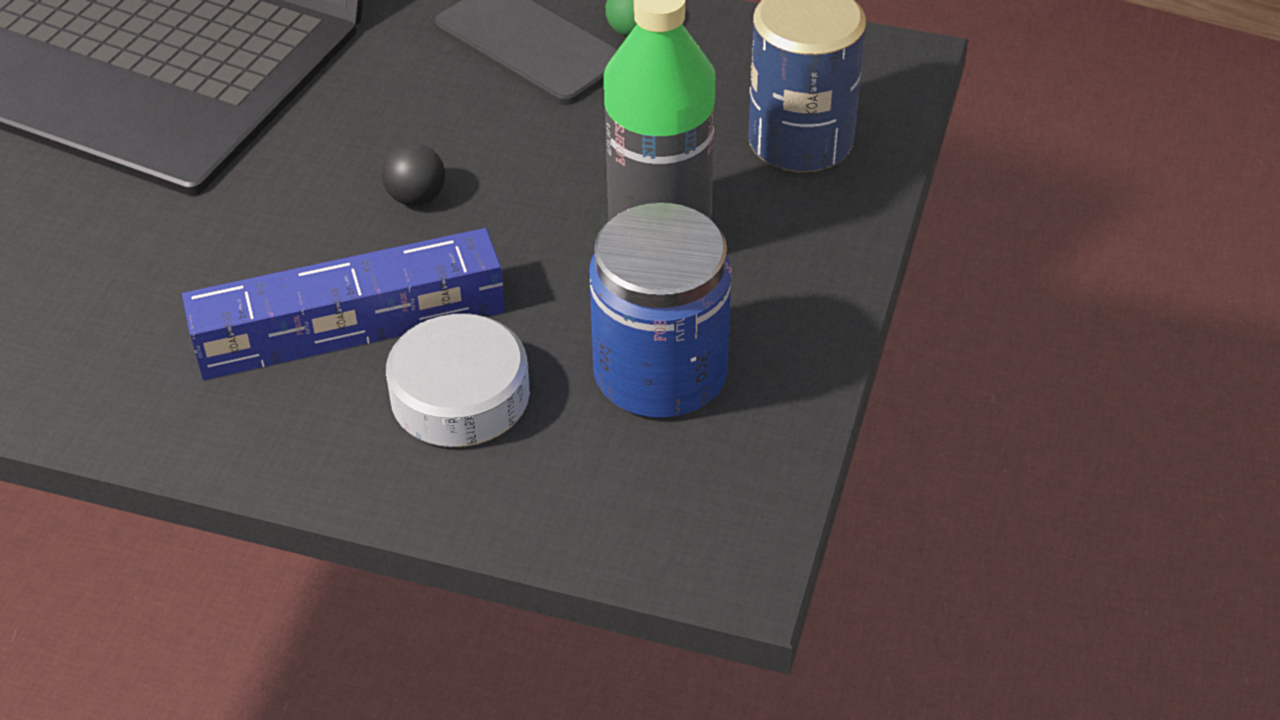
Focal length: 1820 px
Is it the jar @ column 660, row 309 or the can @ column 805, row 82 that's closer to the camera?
From the camera's viewpoint, the closer of the jar @ column 660, row 309 and the can @ column 805, row 82 is the jar.
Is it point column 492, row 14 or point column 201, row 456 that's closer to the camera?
From the camera's viewpoint, the closer of point column 492, row 14 and point column 201, row 456 is point column 201, row 456.
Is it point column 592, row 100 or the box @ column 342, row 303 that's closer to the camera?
From the camera's viewpoint, the closer of point column 592, row 100 and the box @ column 342, row 303 is the box @ column 342, row 303.
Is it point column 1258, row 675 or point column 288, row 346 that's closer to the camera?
From the camera's viewpoint, the closer of point column 1258, row 675 and point column 288, row 346 is point column 288, row 346.
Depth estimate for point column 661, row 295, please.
Seen from the camera, point column 661, row 295 lies at a depth of 40.7 inches.
